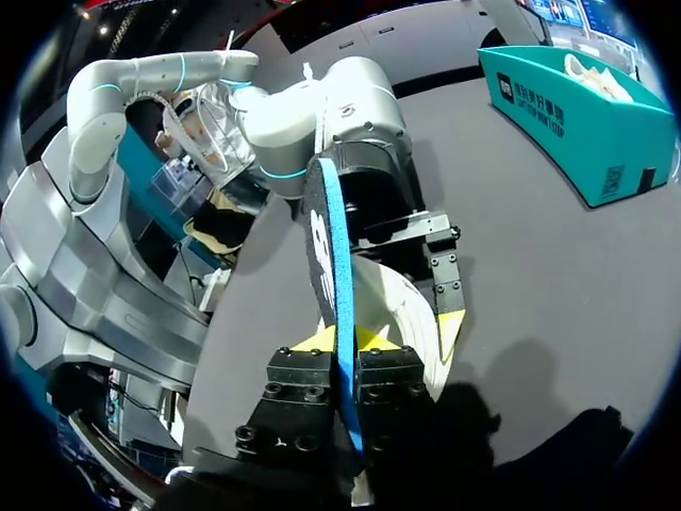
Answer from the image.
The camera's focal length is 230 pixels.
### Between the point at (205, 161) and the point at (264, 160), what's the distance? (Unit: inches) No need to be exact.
~42 inches

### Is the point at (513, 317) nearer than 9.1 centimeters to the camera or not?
No

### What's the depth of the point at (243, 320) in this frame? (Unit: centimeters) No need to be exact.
~32 centimeters

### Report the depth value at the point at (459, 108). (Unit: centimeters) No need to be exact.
~42 centimeters

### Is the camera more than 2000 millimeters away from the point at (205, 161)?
No

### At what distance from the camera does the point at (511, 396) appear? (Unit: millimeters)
~112 millimeters

